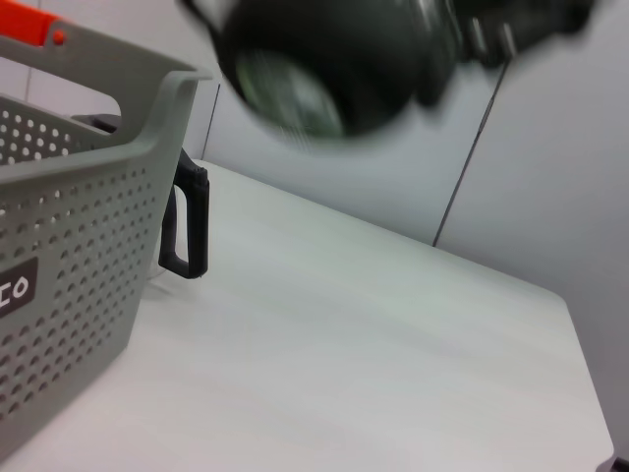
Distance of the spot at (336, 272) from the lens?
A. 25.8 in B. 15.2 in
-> A
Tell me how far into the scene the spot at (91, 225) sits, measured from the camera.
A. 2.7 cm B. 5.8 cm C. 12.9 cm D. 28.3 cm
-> D
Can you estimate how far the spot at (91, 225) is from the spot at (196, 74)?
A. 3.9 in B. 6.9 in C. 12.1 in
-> A
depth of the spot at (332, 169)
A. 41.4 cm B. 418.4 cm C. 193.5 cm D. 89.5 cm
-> D
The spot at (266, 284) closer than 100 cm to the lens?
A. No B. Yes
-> B
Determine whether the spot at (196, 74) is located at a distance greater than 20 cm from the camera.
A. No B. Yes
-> B
